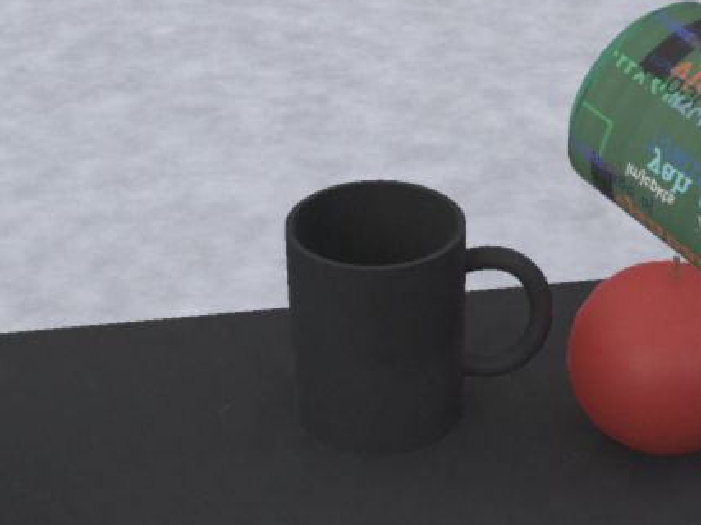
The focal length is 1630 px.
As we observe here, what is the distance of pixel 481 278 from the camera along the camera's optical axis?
76.53 inches

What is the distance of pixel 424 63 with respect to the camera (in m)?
2.48

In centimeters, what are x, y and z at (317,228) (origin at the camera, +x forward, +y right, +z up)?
(69.3, -1.4, 1.4)

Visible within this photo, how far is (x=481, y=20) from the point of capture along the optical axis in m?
2.62

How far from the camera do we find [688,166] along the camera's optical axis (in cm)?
37.3

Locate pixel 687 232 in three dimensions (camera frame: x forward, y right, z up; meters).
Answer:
(0.379, 0.079, 0.007)

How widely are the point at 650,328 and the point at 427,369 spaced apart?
0.305 ft

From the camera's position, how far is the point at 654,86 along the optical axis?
380 mm

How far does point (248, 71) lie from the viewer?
97.46 inches

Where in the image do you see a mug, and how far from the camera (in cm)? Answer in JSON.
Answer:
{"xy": [391, 319], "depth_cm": 64.4}

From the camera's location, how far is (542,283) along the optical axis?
2.192 feet

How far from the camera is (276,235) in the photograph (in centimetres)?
204.5
